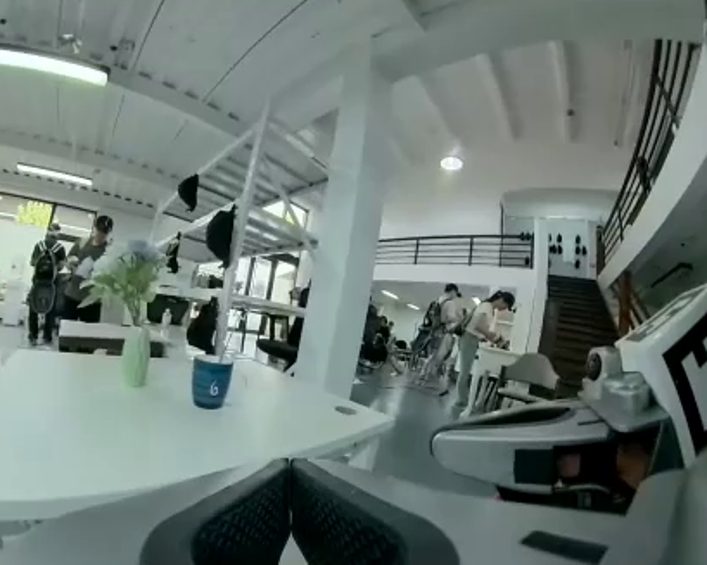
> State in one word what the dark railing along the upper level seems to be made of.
Metal
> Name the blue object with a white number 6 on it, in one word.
Cup
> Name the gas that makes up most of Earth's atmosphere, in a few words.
Nitrogen gas
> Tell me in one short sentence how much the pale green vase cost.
I can't tell the vase's price from the photo.
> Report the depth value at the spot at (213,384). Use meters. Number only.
0.40
